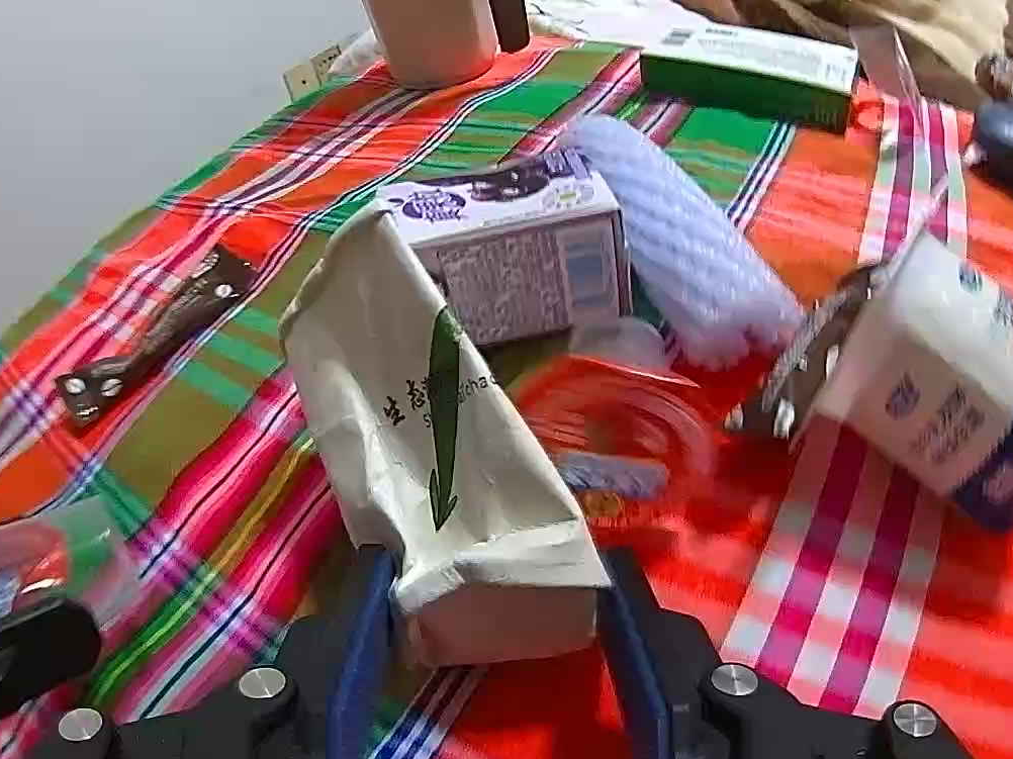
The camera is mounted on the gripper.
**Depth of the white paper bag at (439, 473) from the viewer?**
The white paper bag at (439, 473) appears at a camera distance of 11.1 cm.

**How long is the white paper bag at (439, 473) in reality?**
The longest side of the white paper bag at (439, 473) is approximately 8.7 cm.

